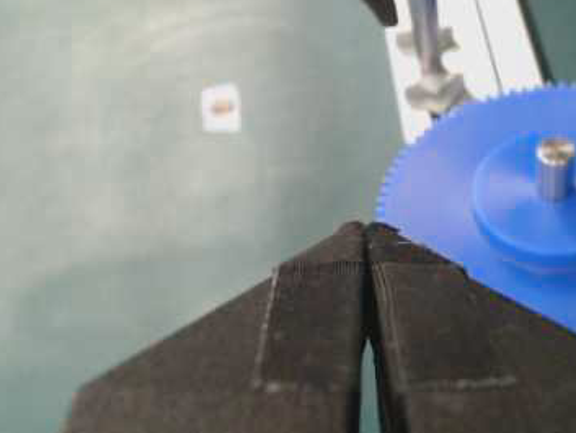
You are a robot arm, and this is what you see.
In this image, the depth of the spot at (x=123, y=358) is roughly 0.412 m.
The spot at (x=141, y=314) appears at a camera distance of 0.423 m.
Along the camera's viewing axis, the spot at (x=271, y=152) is 0.469 m out.
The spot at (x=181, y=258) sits 0.438 m from the camera.
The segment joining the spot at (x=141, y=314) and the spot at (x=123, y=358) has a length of 0.020 m.
